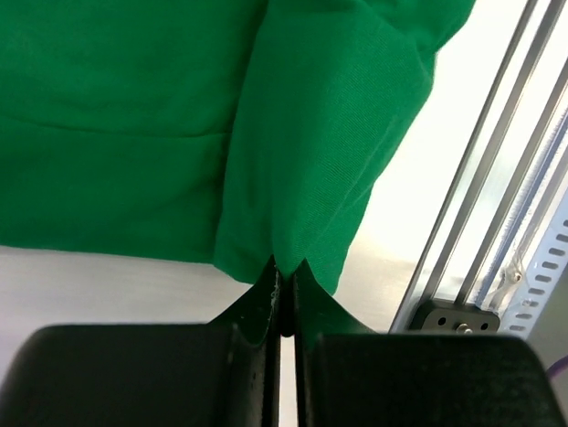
Who's farther from the camera here, pixel 261,103 or pixel 296,411?
pixel 296,411
Is it the case that pixel 43,298 is closer to the camera than pixel 94,22? Return a boolean.
false
Tell me the distance from the viewpoint to pixel 241,12. Report lengths in cm.
15.5 centimeters
Tell me how far it is between pixel 241,12 and pixel 94,22. Report lengths in cm.
5.9 centimeters
What's the straight distance from pixel 261,103 over to pixel 240,40? Report lengths in cm.
3.7 centimeters
I'd like the distance from the camera to pixel 240,40. Report lengths in cm.
15.9 centimeters
Give me the range from the camera to pixel 177,130. Report lengths in cm.
16.5 centimeters
What's the spatial distance between pixel 43,298 and pixel 177,130? Report lengths in cm.
10.5 centimeters
